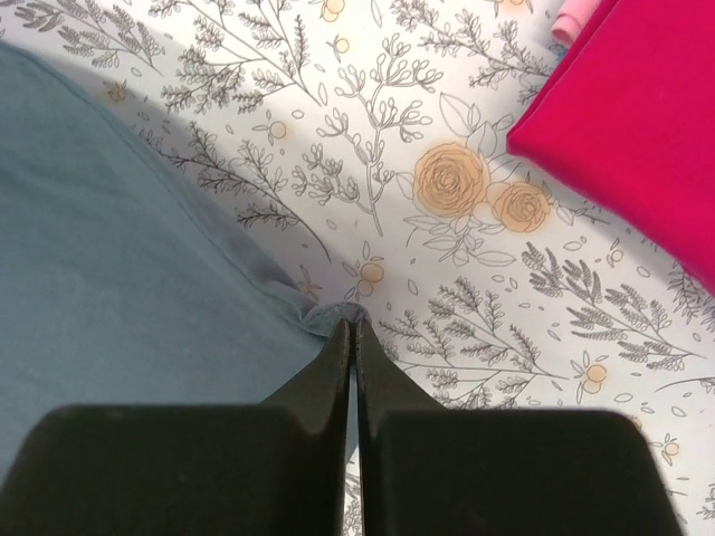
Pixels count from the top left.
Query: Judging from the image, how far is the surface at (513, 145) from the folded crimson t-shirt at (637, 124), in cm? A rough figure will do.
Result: 4 cm.
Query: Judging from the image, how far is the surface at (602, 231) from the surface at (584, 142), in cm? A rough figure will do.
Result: 8 cm.
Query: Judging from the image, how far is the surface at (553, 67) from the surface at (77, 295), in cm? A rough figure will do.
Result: 30 cm.
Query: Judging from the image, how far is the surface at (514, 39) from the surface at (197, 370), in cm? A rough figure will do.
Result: 26 cm.
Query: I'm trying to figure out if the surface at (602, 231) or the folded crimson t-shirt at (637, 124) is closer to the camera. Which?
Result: The folded crimson t-shirt at (637, 124).
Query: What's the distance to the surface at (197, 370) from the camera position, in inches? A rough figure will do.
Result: 11 in.
